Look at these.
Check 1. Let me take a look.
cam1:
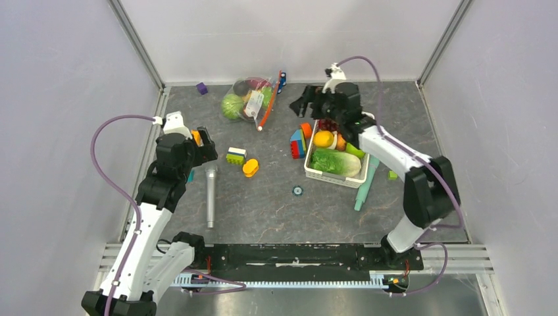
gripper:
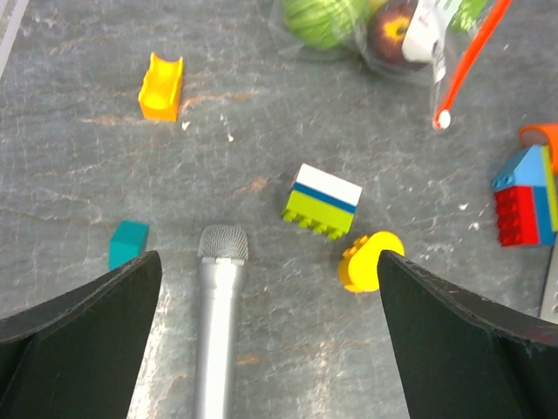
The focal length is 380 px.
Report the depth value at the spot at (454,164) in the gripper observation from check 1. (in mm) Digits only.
432

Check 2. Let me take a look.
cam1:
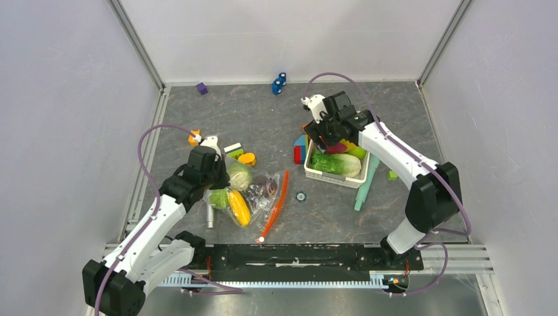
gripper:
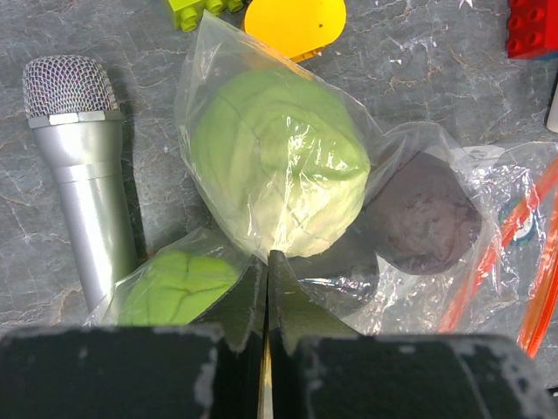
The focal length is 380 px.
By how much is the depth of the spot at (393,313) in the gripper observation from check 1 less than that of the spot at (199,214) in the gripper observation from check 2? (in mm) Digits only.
119

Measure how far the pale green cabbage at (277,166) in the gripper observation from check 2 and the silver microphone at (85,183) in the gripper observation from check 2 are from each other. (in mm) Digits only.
116

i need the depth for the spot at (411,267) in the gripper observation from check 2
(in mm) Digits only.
219

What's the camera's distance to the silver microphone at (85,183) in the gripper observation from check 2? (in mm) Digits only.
195

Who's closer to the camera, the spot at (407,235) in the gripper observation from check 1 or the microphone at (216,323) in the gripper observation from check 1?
microphone at (216,323) in the gripper observation from check 1

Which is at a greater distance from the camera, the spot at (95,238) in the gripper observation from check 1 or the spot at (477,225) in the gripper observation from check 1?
spot at (477,225) in the gripper observation from check 1

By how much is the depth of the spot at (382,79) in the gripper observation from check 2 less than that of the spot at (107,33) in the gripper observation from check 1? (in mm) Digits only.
123

